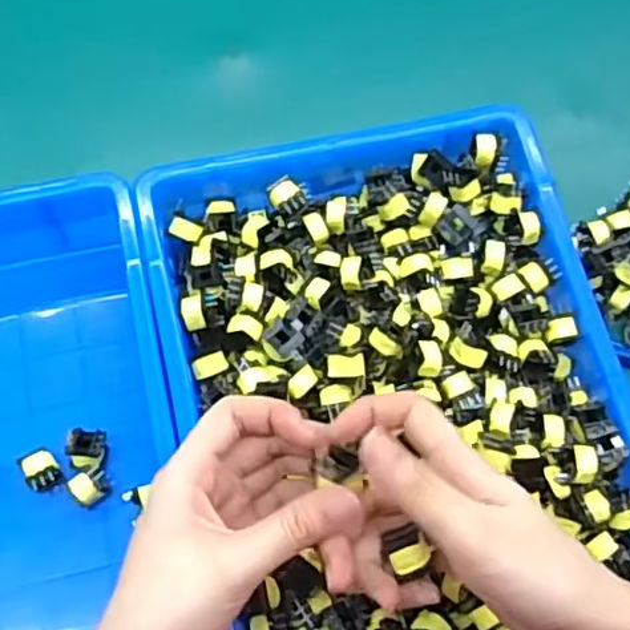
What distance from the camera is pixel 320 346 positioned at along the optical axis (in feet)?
1.438

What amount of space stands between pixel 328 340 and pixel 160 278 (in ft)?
0.332

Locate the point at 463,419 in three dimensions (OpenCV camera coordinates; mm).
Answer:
(76, 53, 394)

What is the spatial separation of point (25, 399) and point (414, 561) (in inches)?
10.77

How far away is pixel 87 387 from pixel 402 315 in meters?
0.196

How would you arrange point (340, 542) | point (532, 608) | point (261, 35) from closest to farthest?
point (532, 608) → point (340, 542) → point (261, 35)

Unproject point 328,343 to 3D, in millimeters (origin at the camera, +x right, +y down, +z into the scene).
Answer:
(8, 16, 439)

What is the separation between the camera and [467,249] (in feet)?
1.521

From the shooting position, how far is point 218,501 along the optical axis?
1.069 ft

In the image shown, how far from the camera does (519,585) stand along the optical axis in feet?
0.937

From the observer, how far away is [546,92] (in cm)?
57.3

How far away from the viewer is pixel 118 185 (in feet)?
1.545

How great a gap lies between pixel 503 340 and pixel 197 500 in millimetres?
205

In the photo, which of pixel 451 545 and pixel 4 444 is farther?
pixel 4 444

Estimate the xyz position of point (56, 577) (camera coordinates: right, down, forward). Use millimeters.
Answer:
(-144, 146, 431)

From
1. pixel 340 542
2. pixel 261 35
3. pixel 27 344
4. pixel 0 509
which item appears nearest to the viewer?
pixel 340 542

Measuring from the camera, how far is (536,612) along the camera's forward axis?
0.286 m

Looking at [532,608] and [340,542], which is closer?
[532,608]

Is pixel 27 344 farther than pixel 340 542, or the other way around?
pixel 27 344

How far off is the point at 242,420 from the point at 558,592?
145mm

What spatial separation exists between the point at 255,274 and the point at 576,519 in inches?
8.84

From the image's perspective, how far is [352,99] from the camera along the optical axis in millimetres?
574

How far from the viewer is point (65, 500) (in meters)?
0.442
